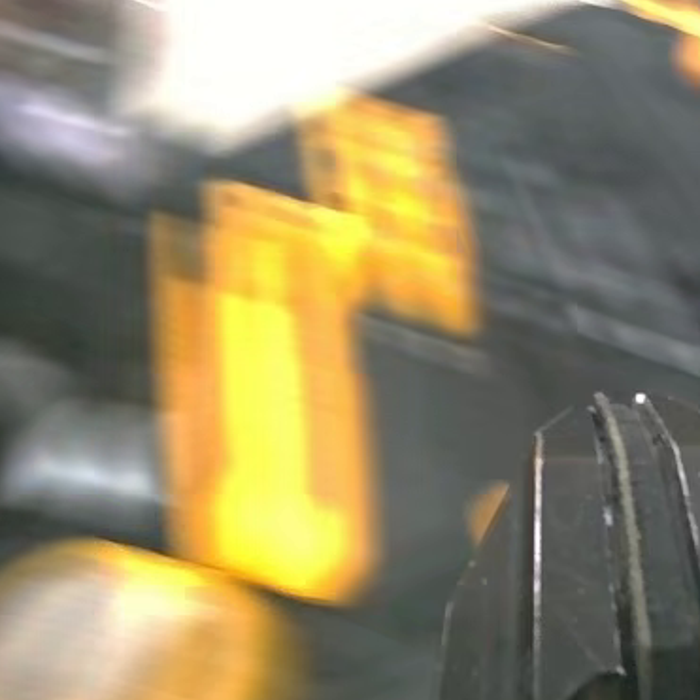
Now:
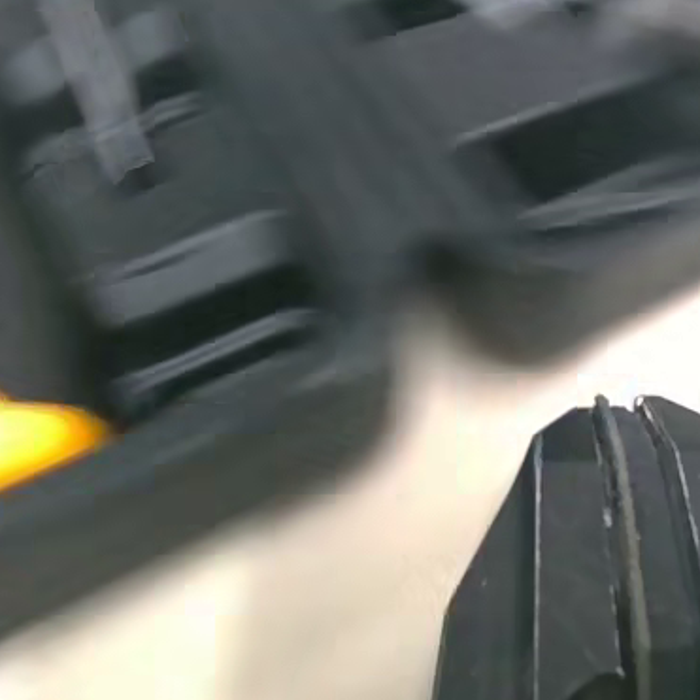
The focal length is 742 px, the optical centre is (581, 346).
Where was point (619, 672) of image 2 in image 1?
on the gripper
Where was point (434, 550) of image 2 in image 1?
out of view
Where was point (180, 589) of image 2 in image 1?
hidden
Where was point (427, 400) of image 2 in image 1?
out of view
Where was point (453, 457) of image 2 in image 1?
out of view
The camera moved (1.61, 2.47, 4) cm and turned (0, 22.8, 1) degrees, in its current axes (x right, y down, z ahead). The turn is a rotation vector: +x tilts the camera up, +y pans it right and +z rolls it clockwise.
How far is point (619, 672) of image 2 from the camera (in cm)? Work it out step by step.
Same point in image 1: it moves with the camera, so can't triangulate
Estimated depth ≈ 5.5 cm
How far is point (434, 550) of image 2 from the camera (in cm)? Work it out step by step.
Same point in image 1: out of view, so can't triangulate
Estimated depth ≈ 10.1 cm
